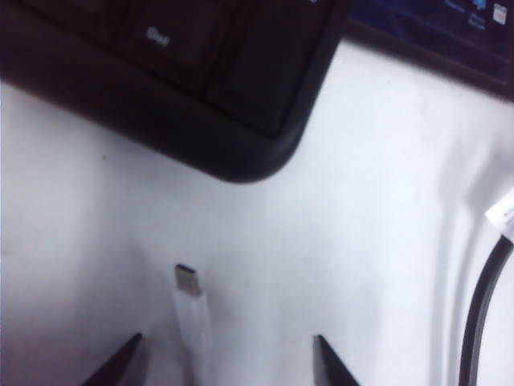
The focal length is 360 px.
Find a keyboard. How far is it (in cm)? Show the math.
Position in the image: (210, 89)
Edge pixels: (26, 91), (318, 91)
Span in the image = 318 − 26 = 292 px
Physical span ≈ 6.2 cm
Distance from the camera = focal length × physical span / span in the image = 360 × 6.2 / 292 = 7.6 cm
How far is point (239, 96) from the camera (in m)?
0.079
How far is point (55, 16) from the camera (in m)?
0.065
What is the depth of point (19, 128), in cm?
9.2
